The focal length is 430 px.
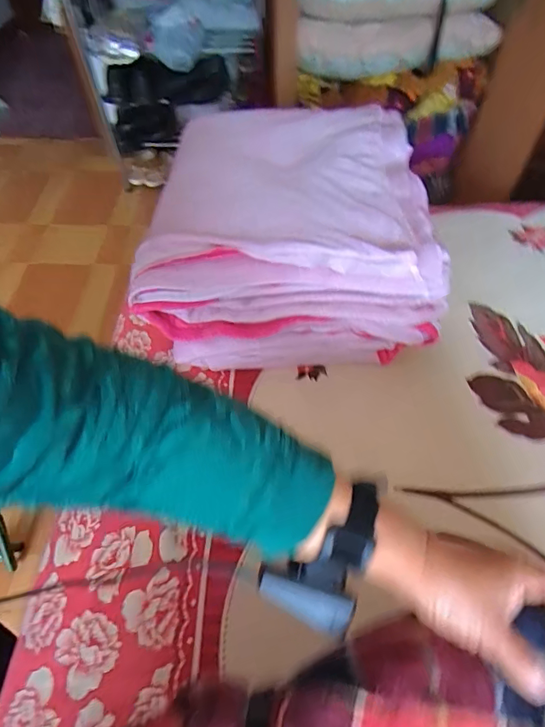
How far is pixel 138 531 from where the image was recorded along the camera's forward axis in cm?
57.1

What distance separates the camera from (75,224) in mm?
1624

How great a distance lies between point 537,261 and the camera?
87.8cm

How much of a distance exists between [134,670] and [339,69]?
4.710 feet

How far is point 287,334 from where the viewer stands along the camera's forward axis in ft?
2.170

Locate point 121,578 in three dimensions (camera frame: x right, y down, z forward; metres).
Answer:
(-0.188, 0.268, 0.542)

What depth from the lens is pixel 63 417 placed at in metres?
0.202

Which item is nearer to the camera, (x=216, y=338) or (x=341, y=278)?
(x=341, y=278)

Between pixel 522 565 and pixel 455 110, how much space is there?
137.2 cm

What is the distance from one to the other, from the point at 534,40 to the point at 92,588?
1451 millimetres

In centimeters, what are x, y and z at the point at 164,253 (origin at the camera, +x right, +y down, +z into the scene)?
(-14.9, -15.1, 60.0)

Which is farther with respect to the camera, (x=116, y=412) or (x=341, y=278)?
(x=341, y=278)

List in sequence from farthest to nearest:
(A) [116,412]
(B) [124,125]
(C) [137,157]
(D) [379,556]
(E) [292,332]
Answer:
1. (C) [137,157]
2. (B) [124,125]
3. (E) [292,332]
4. (D) [379,556]
5. (A) [116,412]

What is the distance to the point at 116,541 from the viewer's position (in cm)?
56.5

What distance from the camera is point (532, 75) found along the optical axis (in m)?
1.084

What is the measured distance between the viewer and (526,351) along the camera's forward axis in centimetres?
74.7

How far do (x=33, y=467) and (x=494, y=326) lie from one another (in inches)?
30.37

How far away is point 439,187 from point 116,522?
1.459 m

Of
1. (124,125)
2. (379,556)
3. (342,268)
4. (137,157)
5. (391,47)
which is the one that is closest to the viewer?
(379,556)

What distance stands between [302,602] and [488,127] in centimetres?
142.7

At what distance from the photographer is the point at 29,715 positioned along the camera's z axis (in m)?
0.476

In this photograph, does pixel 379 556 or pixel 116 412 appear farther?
pixel 379 556

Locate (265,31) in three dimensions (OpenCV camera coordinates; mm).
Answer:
(-20, -920, 1202)
